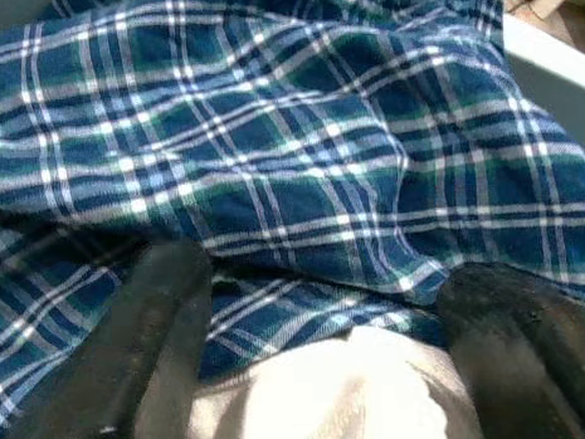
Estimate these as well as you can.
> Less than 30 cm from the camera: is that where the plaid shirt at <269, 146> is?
Yes
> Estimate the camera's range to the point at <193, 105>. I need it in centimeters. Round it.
12 cm
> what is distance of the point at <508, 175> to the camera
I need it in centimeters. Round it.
11 cm
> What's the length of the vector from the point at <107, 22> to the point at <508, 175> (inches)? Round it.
4 in
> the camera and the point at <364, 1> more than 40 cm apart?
No
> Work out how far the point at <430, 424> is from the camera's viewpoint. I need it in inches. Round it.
3 in
